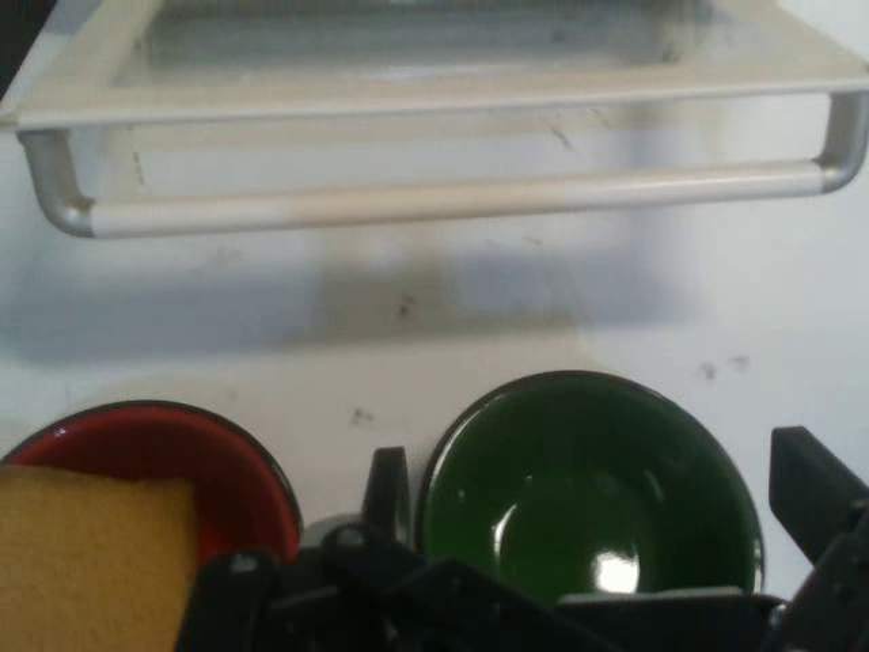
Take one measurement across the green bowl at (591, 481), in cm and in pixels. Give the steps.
Physical size: about 15.3 cm
Edges: (420, 496), (739, 475)
Apparent size = sqrt((739 - 420)^2 + (496 - 475)^2) = 320 px
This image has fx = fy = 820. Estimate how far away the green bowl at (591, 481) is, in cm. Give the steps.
Distance = focal length * physical size / apparent size = 820 * 15.3 / 320 = 39.2 cm
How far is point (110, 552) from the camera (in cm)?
33.7
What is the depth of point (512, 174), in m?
0.527
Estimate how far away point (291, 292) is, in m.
0.484
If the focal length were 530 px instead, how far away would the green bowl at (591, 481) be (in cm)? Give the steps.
Distance = focal length * physical size / apparent size = 530 * 15.3 / 320 = 25.3 cm
